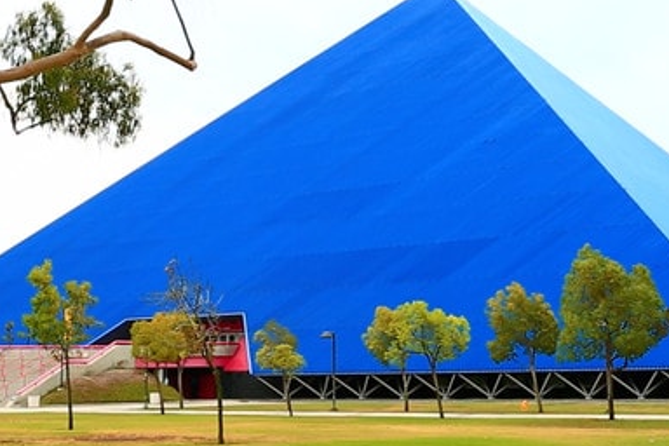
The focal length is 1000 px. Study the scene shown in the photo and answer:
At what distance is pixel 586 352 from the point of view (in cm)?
4400

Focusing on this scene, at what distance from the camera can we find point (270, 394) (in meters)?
75.6

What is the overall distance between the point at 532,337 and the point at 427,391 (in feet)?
63.5

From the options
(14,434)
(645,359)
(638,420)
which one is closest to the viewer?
(14,434)

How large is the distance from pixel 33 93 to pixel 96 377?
2322 inches

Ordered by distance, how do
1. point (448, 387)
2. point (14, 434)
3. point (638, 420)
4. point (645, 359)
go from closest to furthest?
1. point (14, 434)
2. point (638, 420)
3. point (645, 359)
4. point (448, 387)

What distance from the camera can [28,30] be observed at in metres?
20.1

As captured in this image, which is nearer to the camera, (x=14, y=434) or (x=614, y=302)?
(x=14, y=434)

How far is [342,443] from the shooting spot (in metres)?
27.8

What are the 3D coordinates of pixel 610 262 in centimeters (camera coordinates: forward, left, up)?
(4261, -1192, -171)

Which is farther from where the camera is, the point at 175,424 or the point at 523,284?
the point at 523,284

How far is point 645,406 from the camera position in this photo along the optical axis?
5262 cm

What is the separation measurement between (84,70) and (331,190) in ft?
194

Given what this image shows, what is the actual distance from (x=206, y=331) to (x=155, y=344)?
3053 cm

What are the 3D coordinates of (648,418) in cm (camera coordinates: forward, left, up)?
(4099, -1307, -817)

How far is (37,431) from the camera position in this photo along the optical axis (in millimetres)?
35983

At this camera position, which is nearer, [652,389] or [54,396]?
[652,389]

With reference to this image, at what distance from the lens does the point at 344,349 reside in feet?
226

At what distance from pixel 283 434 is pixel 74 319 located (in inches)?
539

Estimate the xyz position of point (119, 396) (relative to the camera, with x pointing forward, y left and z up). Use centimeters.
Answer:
(7322, 1519, -1231)

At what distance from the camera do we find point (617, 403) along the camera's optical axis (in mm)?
55975

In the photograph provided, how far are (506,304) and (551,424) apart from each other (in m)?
14.1

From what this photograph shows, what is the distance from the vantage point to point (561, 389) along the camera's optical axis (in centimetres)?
6253
